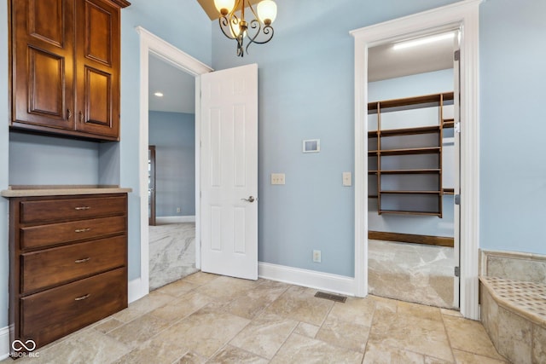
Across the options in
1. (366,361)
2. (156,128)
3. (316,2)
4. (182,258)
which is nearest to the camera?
(366,361)

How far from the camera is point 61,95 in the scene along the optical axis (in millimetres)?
1762

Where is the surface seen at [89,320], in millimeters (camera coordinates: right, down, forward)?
(-1349, 1014, 1851)

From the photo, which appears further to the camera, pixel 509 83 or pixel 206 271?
pixel 206 271

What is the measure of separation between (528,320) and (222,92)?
3.09 metres

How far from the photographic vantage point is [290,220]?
2705 millimetres

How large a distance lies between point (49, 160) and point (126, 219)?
0.71m

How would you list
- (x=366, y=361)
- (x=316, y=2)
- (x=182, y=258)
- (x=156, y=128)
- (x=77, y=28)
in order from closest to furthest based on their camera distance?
1. (x=366, y=361)
2. (x=77, y=28)
3. (x=316, y=2)
4. (x=182, y=258)
5. (x=156, y=128)

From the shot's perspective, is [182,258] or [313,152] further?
[182,258]

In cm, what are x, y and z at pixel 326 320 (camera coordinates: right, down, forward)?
(41, 108, 196)

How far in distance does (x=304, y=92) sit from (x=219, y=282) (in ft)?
7.21

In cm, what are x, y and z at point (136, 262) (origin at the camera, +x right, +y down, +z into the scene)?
(-125, 74, 231)

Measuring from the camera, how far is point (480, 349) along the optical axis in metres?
1.62

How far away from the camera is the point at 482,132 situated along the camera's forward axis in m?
1.96

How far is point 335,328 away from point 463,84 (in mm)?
2137

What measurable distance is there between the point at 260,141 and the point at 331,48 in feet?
3.86

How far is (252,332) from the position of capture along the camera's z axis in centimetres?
181

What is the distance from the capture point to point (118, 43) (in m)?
2.11

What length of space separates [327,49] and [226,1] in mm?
1243

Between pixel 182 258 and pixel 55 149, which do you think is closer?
pixel 55 149

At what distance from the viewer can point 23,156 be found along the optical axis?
1.80 meters

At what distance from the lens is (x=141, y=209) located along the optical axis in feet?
7.70

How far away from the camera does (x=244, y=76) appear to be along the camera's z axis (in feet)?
9.07
